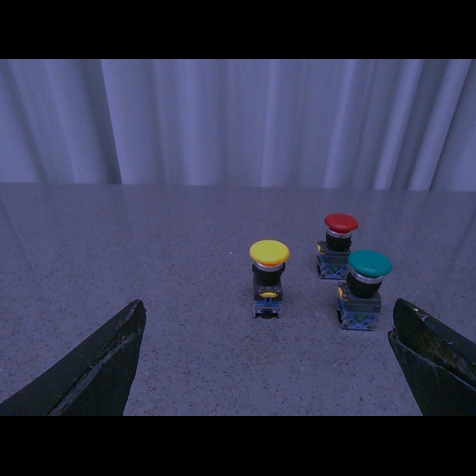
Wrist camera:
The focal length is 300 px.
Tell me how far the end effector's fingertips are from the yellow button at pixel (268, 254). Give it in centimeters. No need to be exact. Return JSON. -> {"result_cm": 19}
